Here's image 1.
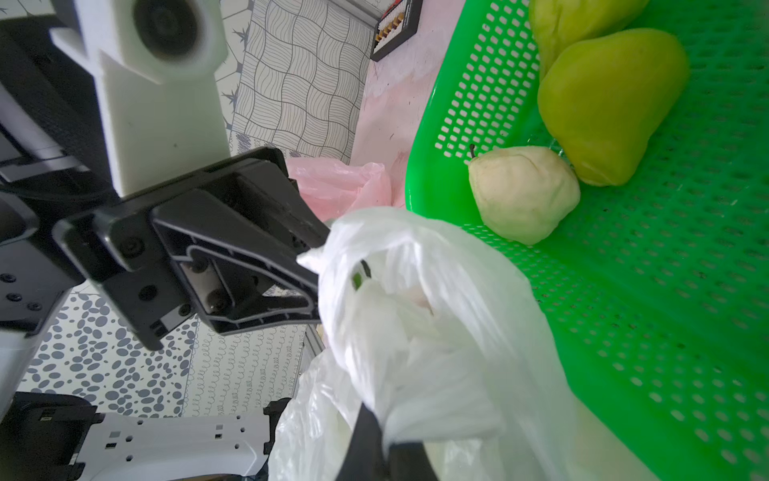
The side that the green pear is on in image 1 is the right.
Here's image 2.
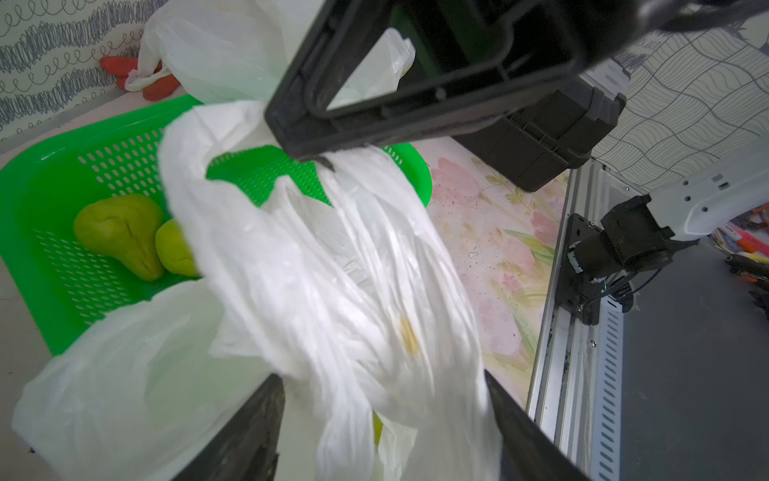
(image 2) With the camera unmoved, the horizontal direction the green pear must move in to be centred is right.
